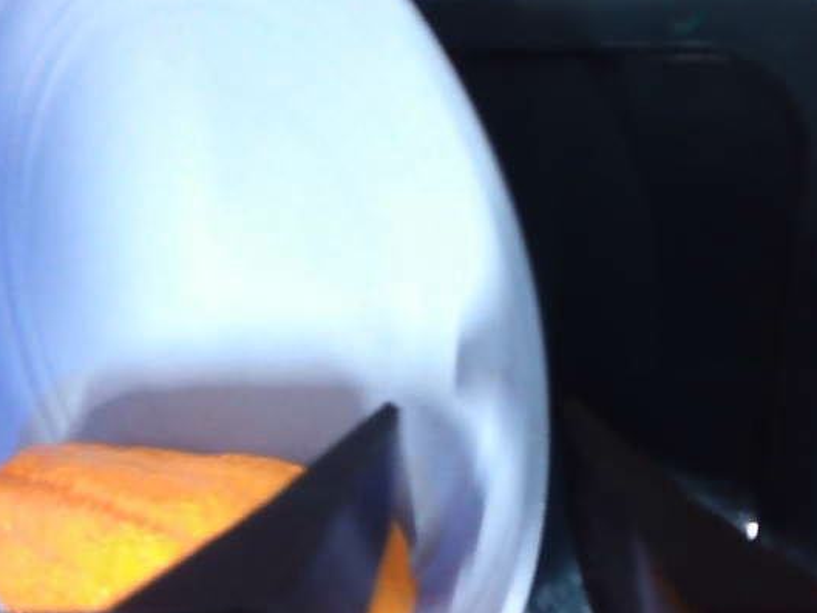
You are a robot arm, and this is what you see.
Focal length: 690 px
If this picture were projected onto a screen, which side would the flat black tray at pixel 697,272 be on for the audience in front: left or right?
right
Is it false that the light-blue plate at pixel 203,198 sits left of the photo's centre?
no
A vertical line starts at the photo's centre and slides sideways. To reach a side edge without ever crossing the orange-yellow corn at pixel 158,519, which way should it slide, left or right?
right
